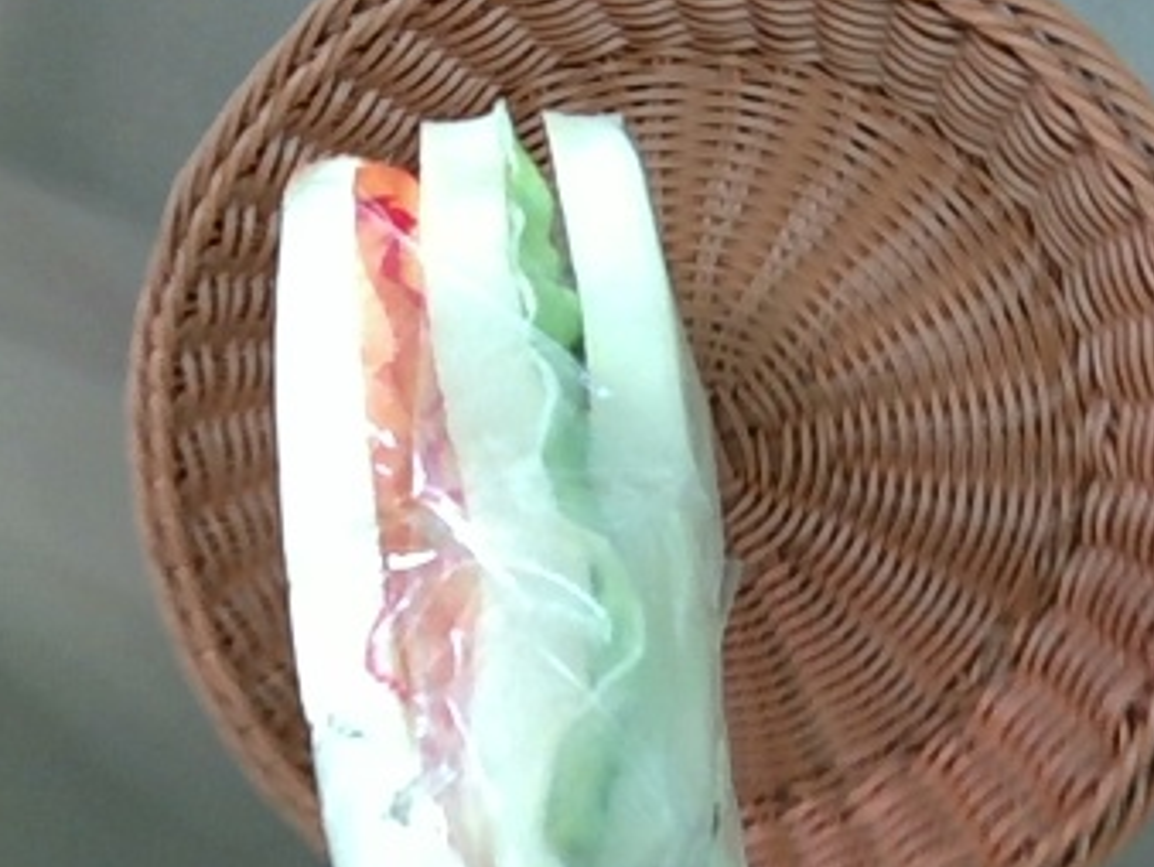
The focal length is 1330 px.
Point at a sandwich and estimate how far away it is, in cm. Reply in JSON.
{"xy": [486, 622], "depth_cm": 13.3}
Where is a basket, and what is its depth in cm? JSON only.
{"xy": [967, 424], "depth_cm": 36.2}
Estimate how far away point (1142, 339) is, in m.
0.330
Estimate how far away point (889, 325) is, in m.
0.359
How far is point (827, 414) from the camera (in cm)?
36.7
